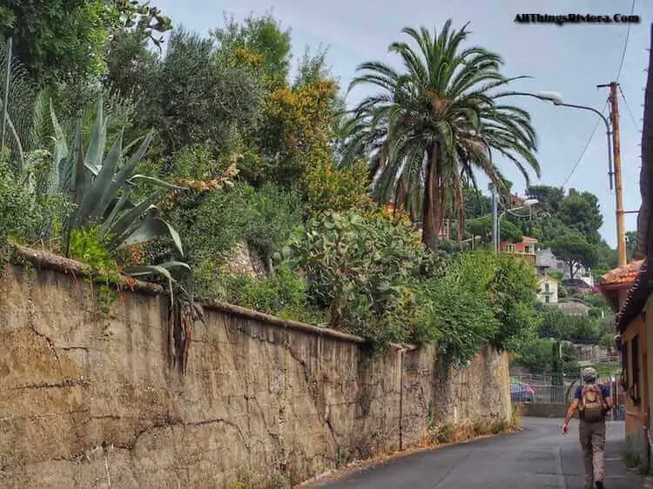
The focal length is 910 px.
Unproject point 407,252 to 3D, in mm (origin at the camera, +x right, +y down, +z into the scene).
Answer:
(1881, 193, 21250)

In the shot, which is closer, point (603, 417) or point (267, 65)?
point (603, 417)

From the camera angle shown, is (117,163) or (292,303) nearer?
(117,163)

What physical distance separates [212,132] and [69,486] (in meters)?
13.6

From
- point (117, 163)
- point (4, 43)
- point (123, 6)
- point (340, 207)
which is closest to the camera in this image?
point (117, 163)

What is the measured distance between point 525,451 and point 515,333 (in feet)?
34.2

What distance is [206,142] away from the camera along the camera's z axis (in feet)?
60.0

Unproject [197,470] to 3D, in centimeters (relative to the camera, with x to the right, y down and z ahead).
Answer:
(-145, 253, 1019)

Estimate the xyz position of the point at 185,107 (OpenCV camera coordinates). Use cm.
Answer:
(-312, -303, 2009)

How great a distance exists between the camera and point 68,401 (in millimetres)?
7828

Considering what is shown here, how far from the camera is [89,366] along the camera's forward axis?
8195 millimetres

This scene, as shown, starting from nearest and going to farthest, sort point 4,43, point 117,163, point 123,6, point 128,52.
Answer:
point 117,163 → point 4,43 → point 123,6 → point 128,52

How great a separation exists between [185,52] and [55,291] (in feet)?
44.0

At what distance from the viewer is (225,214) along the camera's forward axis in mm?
11719

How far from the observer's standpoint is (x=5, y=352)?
23.0 feet

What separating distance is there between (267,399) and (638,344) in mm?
8164

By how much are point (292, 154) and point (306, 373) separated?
1263cm

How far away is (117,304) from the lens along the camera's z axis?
882cm

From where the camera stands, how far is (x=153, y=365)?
942cm

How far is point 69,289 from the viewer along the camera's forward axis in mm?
7992

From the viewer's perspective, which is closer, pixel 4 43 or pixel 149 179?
pixel 149 179

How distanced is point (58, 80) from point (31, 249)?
6909 mm

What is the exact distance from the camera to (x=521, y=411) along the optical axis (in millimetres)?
39219
